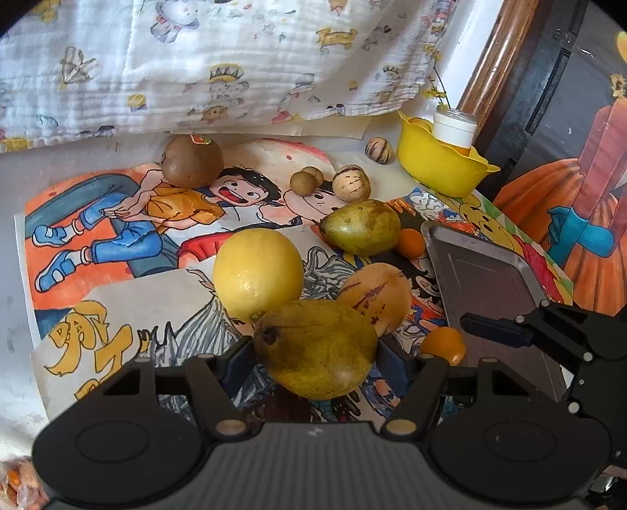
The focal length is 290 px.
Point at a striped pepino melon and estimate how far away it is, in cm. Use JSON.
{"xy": [376, 296], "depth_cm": 17.6}
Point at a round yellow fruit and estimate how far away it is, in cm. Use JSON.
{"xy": [258, 275], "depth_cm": 15.4}
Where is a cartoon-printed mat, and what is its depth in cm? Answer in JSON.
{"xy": [118, 310], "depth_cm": 13.9}
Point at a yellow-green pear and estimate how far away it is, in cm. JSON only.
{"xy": [316, 347], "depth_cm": 12.4}
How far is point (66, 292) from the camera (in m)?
0.134
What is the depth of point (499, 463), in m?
0.040
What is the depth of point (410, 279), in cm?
27.5
